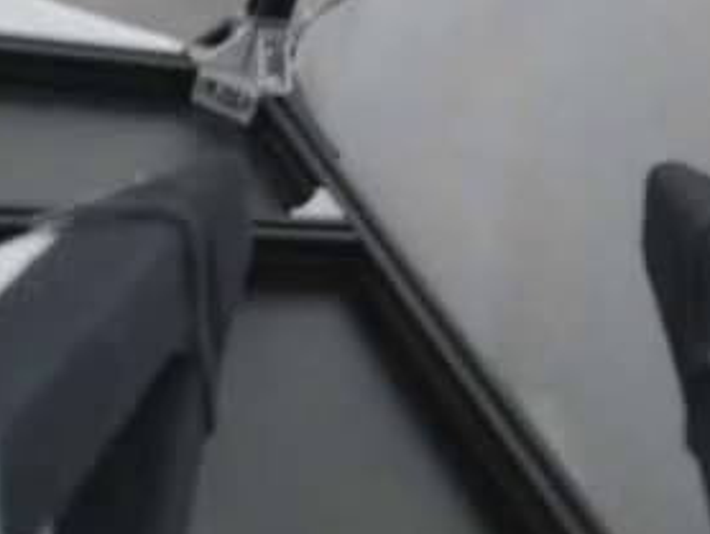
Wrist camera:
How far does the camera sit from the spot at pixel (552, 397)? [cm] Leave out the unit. 67.2
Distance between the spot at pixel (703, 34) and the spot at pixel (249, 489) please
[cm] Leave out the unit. 23.9
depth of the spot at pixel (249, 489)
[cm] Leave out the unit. 60.7
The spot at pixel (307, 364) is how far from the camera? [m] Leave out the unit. 0.694
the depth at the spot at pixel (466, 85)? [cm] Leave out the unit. 73.4
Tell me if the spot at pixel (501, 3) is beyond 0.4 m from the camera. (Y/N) Y
